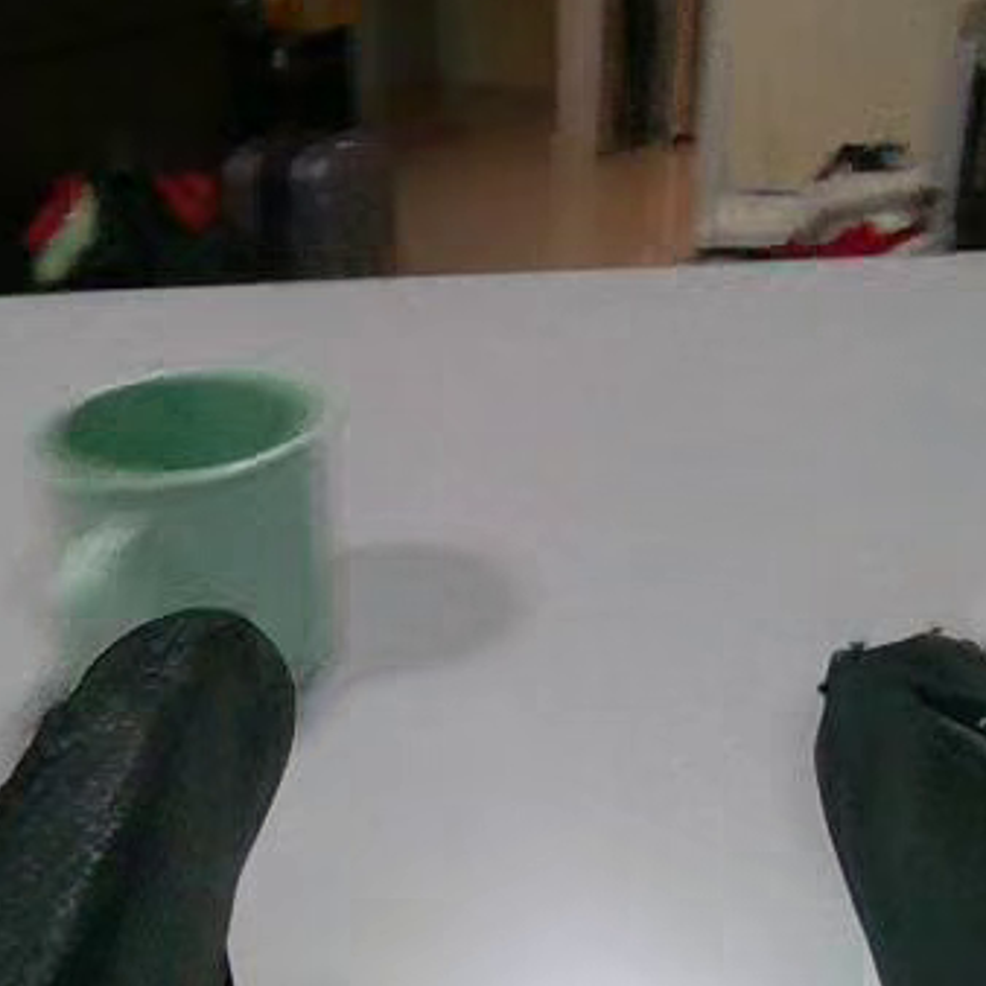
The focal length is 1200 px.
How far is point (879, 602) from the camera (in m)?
0.399
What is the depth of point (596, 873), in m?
0.303
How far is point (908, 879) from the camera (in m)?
0.084
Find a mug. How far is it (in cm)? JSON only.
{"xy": [188, 497], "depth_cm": 32.2}
